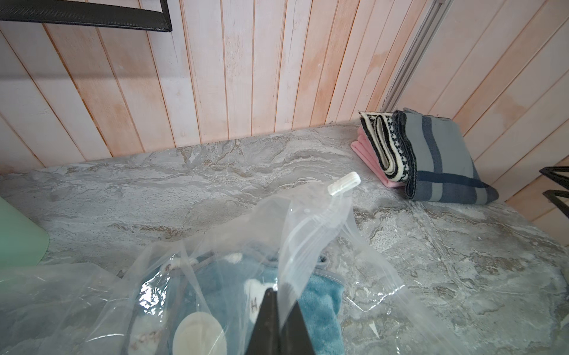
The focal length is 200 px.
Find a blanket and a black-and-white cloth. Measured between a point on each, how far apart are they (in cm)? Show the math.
Blanket: pixel (320, 307), depth ≈ 25.9 cm
Black-and-white cloth: pixel (384, 147), depth ≈ 46.5 cm
Difference across the image ≈ 29.8 cm
Depth difference = 46.5 - 25.9 = 20.6 cm
Distance = sqrt(difference across the image^2 + depth difference^2) = sqrt(29.8^2 + 20.6^2) = 36.2 cm
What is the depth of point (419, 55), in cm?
64.4
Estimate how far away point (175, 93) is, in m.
0.438
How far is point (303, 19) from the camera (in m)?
0.459
